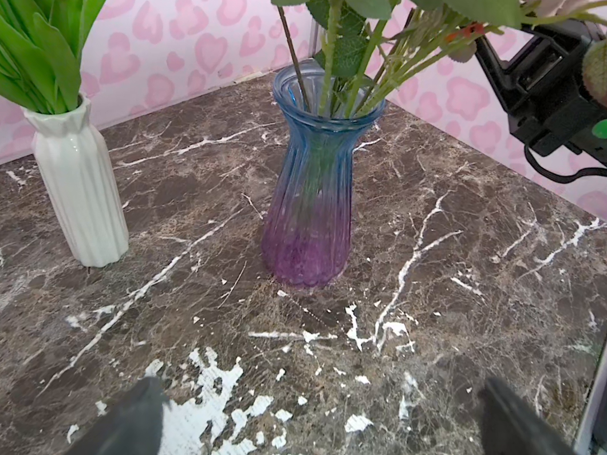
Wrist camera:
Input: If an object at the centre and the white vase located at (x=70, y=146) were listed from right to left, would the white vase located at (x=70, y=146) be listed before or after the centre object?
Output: after
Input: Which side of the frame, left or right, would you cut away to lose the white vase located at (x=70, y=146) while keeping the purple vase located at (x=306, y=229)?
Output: left
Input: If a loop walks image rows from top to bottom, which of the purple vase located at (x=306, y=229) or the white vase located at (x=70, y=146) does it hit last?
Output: the purple vase
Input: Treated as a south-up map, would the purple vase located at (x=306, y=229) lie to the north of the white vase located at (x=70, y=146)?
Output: yes
